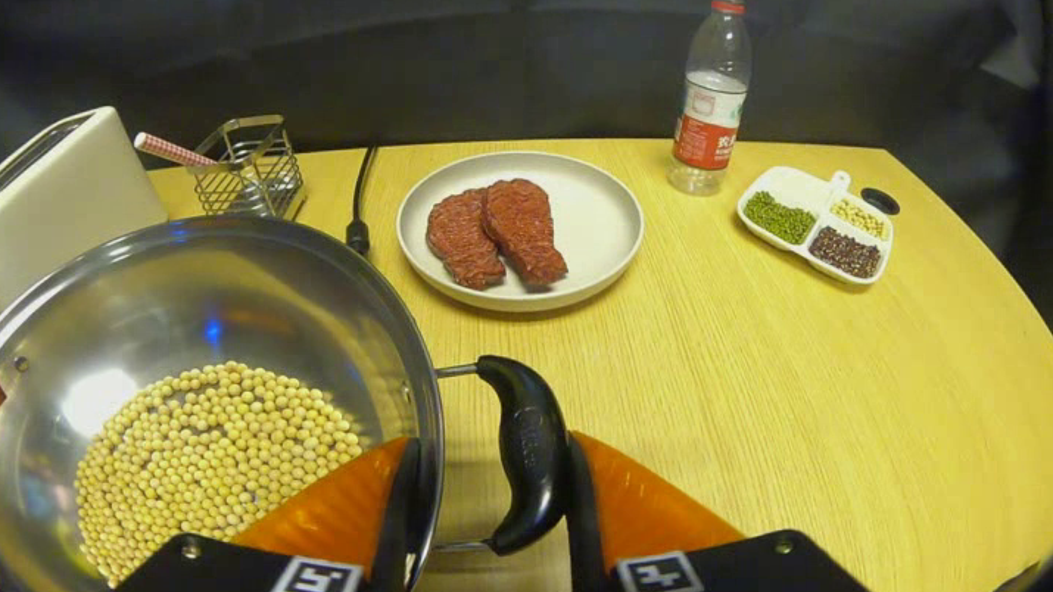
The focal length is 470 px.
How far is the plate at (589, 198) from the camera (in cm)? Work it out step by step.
Physical size ≈ 20.5 cm
Edges: (398, 231), (642, 231)
Size in the image = 642 − 398 = 244 px
Distance = focal length × physical size ÷ size in the image = 470 × 20.5 ÷ 244 = 39.5 cm
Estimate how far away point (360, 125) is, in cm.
53.4
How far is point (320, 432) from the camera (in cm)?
20.1
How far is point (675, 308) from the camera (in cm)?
33.1
